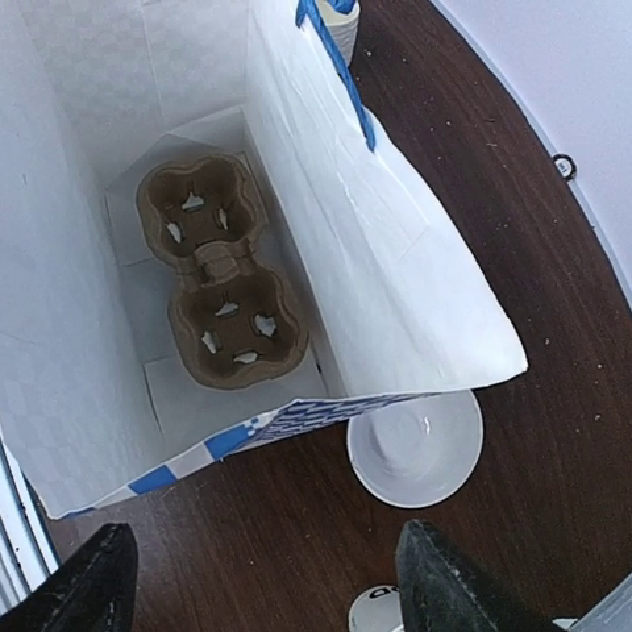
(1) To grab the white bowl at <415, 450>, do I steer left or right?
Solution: Going by the photo, right.
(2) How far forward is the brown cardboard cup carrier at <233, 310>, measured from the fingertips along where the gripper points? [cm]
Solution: Roughly 31.2 cm.
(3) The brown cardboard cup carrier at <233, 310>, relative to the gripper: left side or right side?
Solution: Pretty sure it's left.
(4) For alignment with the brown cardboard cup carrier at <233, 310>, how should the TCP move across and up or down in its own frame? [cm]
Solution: Move the gripper 2.6 cm left and 7.4 cm down.
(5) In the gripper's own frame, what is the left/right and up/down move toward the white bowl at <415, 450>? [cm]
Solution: To center the white bowl at <415, 450> on the tool axis, the gripper moves 13.4 cm right and 17.0 cm down.
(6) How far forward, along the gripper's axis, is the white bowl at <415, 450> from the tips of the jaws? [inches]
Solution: Still 8.8 in.
